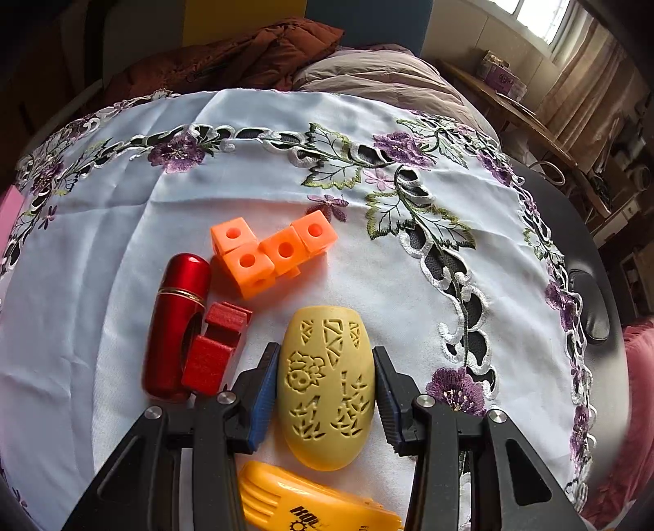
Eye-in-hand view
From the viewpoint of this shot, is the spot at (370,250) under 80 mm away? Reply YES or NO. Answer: NO.
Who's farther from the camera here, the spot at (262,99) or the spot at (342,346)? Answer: The spot at (262,99).
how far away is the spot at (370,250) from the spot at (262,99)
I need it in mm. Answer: About 228 mm.
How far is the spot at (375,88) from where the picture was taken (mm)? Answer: About 313 mm.
